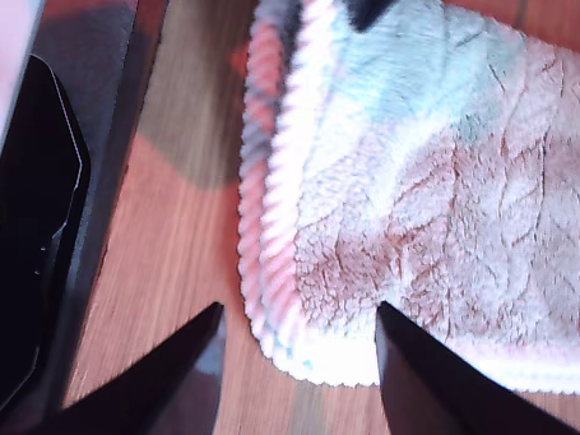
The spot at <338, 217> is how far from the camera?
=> 18.8 centimetres
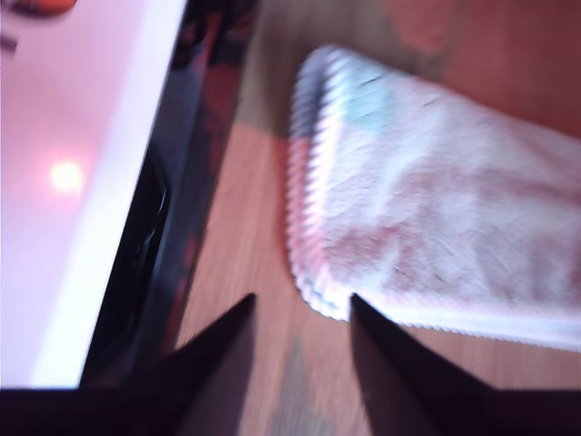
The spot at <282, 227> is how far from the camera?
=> 20.0 centimetres
